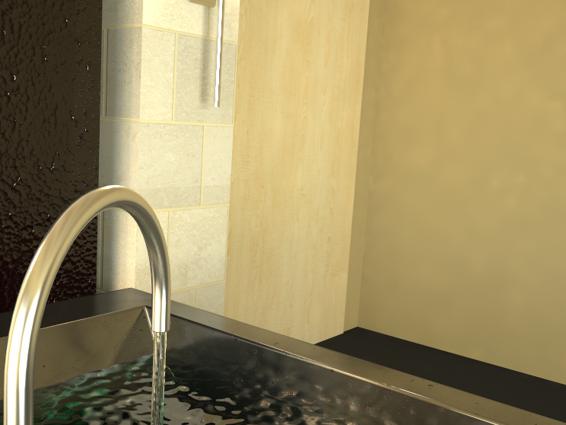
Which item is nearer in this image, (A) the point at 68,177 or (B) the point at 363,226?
(A) the point at 68,177

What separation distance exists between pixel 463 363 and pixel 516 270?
59 cm

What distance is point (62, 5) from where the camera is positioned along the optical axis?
2.01m

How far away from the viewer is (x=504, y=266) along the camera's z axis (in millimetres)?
3636

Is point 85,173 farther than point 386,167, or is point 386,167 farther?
point 386,167

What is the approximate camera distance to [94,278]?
2.24 metres

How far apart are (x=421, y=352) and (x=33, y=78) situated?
8.84 ft

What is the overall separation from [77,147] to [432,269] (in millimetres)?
2399

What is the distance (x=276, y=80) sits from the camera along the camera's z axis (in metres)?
3.30

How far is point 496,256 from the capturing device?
366cm

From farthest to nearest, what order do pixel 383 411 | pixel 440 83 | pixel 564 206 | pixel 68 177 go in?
1. pixel 440 83
2. pixel 564 206
3. pixel 68 177
4. pixel 383 411

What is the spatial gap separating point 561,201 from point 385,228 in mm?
1052

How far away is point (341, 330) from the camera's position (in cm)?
409

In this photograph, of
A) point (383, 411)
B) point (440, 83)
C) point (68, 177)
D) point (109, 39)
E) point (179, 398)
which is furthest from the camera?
point (440, 83)

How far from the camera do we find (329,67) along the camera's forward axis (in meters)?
3.63

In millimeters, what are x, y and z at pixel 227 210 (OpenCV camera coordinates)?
(-217, -7, 2671)

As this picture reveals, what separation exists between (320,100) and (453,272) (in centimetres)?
124

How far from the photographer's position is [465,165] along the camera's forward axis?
3.74m

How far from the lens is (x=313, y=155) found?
3.62 m

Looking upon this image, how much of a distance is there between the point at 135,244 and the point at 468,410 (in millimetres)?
1390

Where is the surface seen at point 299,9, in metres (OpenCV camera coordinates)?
(0.08, -1.01, 3.36)

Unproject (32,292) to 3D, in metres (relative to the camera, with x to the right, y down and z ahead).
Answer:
(-0.18, 0.06, 0.47)

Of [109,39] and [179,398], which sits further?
[109,39]
